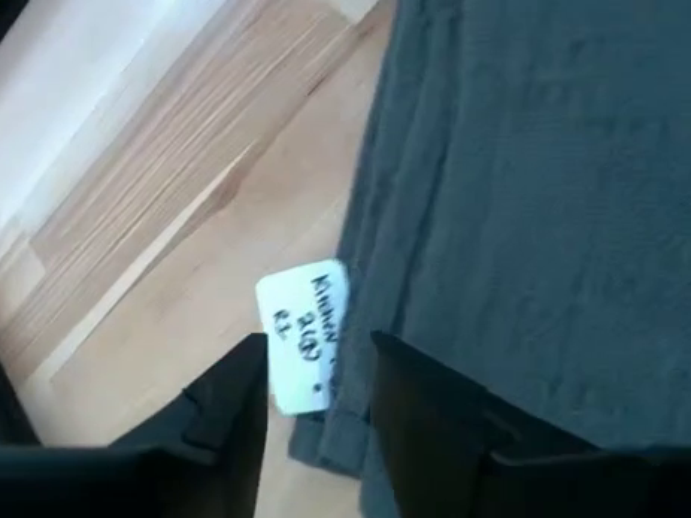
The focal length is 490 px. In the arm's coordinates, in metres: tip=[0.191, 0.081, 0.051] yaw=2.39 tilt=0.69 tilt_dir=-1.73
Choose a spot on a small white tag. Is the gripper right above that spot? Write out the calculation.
Small white tag: at (303, 336)
Going straight down, the gripper lands at: (385, 363)
Error right in the image ~ -0.027 m
Error up in the image ~ 0.010 m
Image right, in the arm's axes = (cos(yaw), sin(yaw)) = (cos(2.39), sin(2.39)) = (-0.731, 0.683)
Image up, in the arm's axes = (-sin(yaw), cos(yaw)) = (-0.683, -0.731)
Move = error right * image right + error up * image up = -0.027 * (-0.731, 0.683) + 0.010 * (-0.683, -0.731) = (0.013, -0.026) m
Target = tip + move = (0.191, 0.081) + (0.013, -0.026) = (0.204, 0.055) m
Length of the move = sqrt(0.013**2 + (-0.026)**2) = 0.029 m
Lined up (within 0.02 m)? 0.029 >= 0.02, so no
